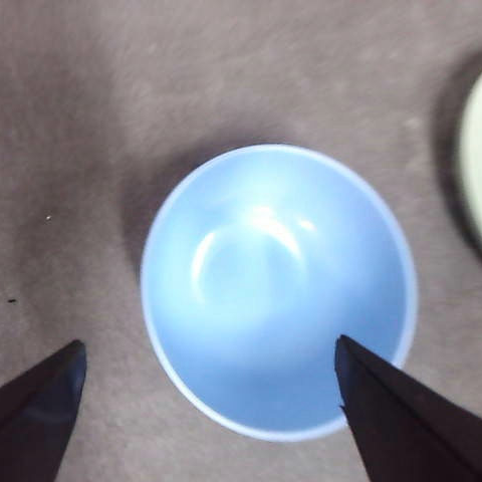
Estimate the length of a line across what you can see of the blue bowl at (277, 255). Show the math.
Actual span ≈ 13.7 cm
Edges: (180, 390), (370, 188)
Span in pixels = √((370 − 180)² + (390 − 188)²) = 277 px
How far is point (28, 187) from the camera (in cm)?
24.8
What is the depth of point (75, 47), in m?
0.265
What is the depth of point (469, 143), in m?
0.293
